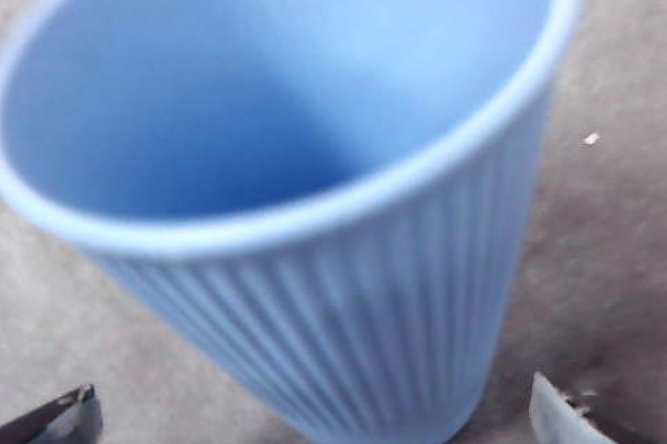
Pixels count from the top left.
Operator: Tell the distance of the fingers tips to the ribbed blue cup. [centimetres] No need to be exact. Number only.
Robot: 6
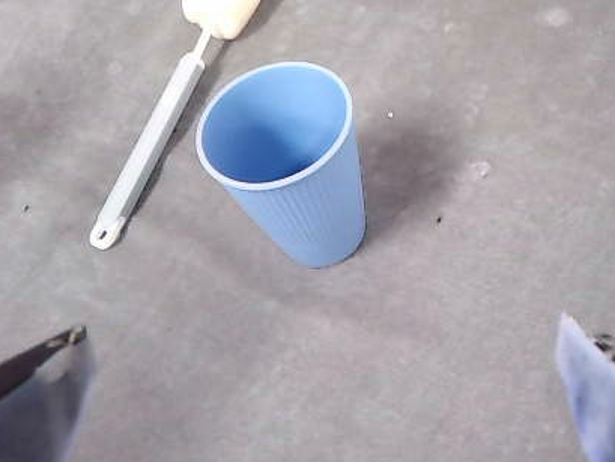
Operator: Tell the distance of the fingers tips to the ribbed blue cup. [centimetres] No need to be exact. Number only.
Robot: 27
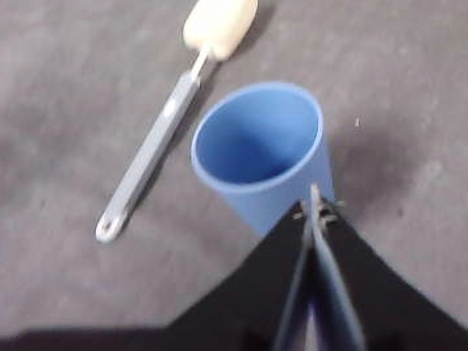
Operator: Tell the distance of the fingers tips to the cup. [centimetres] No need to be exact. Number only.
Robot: 28
